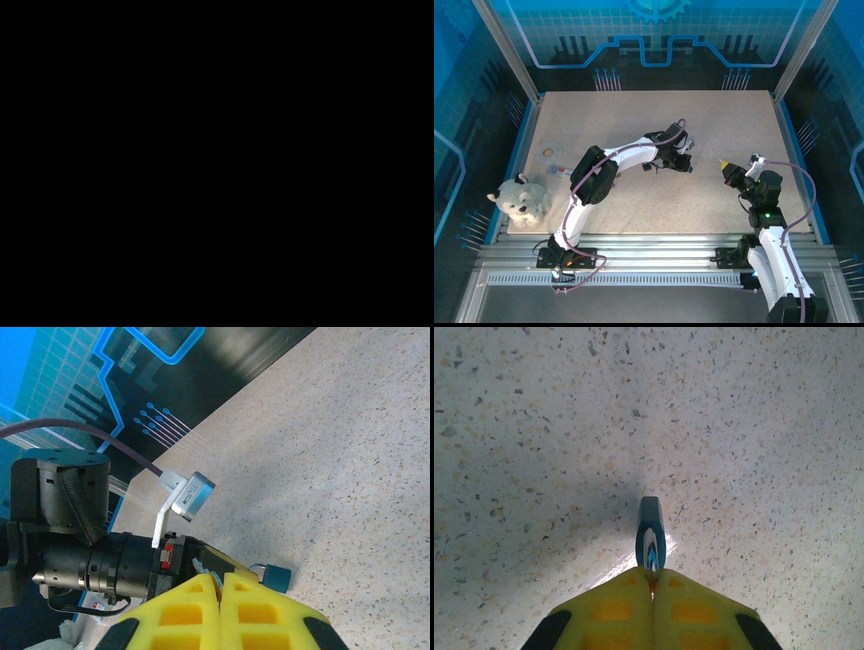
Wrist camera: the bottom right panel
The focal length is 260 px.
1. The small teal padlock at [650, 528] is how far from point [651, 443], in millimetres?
It comes to 49 mm.
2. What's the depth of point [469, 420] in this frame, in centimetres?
9.2 cm.
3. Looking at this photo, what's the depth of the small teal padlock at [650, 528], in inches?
3.6 in.
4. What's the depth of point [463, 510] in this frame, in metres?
The depth is 0.094 m.
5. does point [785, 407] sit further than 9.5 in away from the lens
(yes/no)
no
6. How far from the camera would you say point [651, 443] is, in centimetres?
12.5 cm or so.
